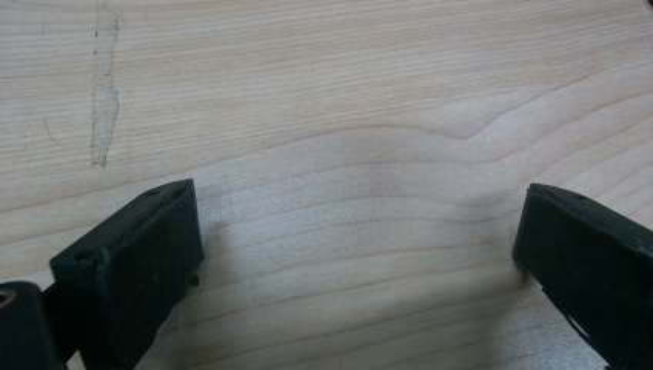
Input: How much is the distance from the spot at pixel column 99, row 43 to the spot at pixel column 77, row 296? In millimetres, please.
Output: Approx. 126 millimeters
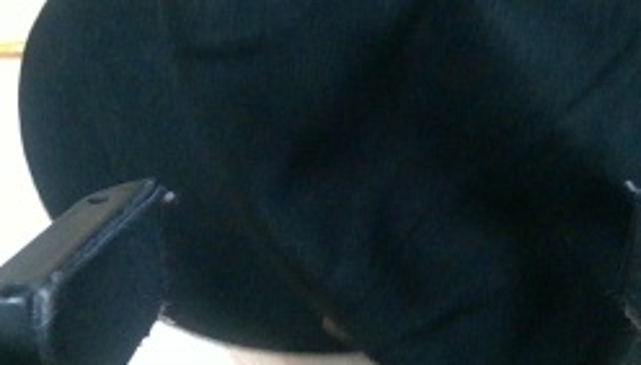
Input: How much is the distance from the spot at pixel column 378, row 216 to the spot at pixel column 345, row 280? In millimetres, please.
Output: Approx. 17 millimeters
